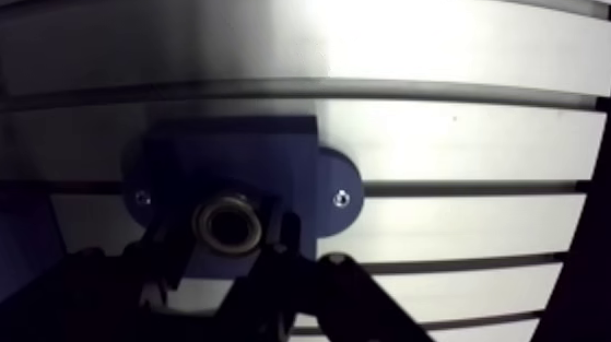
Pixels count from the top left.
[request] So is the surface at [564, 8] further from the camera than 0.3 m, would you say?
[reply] Nope.
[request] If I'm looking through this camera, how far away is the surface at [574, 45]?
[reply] 0.170 m.
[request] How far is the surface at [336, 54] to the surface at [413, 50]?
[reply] 0.034 m.
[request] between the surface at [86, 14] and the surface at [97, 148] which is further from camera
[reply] The surface at [97, 148].
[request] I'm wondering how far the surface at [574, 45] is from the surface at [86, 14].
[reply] 0.235 m.
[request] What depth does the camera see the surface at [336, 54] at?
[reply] 0.176 m.
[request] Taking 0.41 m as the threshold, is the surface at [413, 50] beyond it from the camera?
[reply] Nope.
